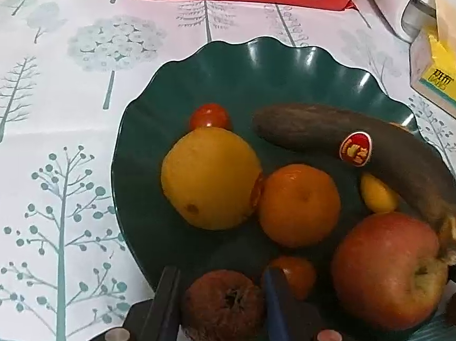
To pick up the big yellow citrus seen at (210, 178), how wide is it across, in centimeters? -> Somewhere near 4.6 cm.
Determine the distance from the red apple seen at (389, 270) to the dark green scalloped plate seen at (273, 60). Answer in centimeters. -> It's about 18.5 cm.
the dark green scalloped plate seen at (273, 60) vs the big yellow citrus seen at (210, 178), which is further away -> The dark green scalloped plate, by depth.
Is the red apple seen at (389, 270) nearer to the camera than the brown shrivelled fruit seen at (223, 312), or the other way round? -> The brown shrivelled fruit is closer to the camera.
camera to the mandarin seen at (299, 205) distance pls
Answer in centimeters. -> It's about 15.9 cm away.
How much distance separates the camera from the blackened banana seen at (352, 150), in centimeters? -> 17.6 cm or so.
